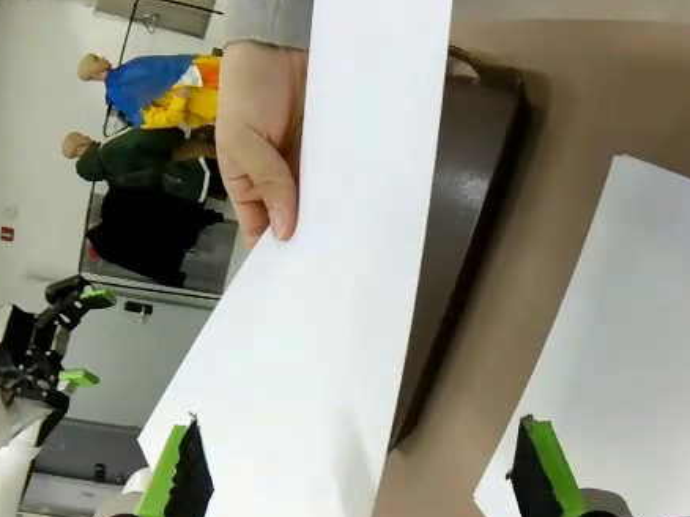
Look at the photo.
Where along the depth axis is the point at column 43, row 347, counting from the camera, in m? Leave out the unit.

0.566

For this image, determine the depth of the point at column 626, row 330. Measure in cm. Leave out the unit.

33.0

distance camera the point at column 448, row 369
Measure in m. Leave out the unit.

0.514

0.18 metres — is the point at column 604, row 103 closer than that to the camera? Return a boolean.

false

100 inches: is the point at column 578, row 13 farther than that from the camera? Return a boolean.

false

